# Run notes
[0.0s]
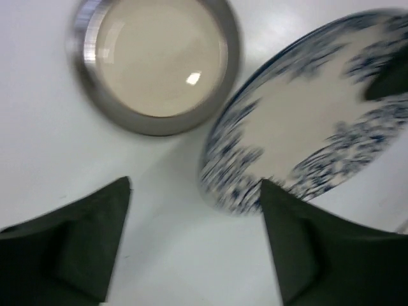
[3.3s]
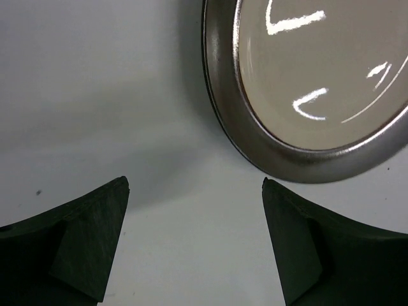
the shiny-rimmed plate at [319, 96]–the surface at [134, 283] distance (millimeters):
245
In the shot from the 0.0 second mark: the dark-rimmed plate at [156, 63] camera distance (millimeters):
356
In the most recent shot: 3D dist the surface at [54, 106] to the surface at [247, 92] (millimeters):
131
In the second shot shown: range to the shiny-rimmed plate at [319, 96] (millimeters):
207
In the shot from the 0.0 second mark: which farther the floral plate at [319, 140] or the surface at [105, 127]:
surface at [105, 127]
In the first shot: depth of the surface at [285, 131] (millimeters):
217
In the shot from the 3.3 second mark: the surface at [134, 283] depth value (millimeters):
246
